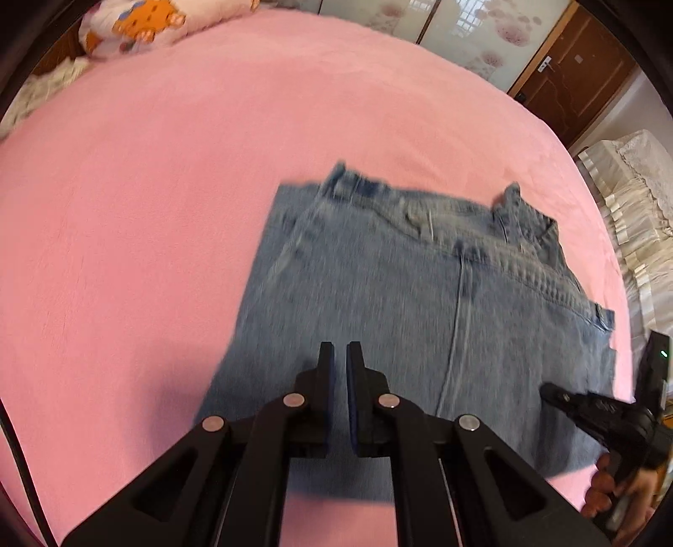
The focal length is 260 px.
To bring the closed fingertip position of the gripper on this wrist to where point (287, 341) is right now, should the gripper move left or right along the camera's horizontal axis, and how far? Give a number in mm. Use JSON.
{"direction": "left", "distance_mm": 30}

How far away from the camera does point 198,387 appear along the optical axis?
0.138 meters

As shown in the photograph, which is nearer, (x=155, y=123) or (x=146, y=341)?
(x=146, y=341)

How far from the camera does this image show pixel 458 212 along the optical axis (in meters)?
0.258

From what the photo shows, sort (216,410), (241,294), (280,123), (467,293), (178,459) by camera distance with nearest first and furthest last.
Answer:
(178,459), (216,410), (241,294), (467,293), (280,123)

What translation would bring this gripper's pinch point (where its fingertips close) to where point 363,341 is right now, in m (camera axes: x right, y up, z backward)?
(0.019, -0.005, -0.043)

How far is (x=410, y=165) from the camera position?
0.930ft

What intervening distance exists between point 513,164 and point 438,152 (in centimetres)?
22.8

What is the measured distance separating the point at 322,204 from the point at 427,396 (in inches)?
6.81

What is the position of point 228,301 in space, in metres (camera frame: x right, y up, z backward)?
(-0.073, -0.013, -0.166)

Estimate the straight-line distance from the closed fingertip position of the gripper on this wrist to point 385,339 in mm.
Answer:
59

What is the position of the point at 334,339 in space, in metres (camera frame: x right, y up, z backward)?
(0.000, -0.038, -0.169)

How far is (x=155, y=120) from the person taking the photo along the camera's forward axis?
0.762ft

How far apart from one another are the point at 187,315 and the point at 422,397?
173mm

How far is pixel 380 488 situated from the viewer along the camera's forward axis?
13.4 cm

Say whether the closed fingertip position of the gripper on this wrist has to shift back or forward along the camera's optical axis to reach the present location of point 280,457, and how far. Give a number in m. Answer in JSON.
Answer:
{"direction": "back", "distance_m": 0.073}

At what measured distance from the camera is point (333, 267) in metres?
0.191

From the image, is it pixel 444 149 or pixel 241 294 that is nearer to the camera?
pixel 241 294

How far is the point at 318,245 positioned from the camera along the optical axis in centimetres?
19.6

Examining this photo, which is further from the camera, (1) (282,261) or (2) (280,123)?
(2) (280,123)

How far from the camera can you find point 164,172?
20.1 cm

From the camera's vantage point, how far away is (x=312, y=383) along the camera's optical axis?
97 millimetres

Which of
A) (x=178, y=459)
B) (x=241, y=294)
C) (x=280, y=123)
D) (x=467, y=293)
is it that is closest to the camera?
(x=178, y=459)

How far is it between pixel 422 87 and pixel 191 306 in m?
0.616

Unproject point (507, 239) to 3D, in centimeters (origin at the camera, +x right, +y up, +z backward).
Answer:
(20.8, 5.2, -26.2)

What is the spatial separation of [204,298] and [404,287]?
148 millimetres

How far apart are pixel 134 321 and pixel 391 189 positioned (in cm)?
25.2
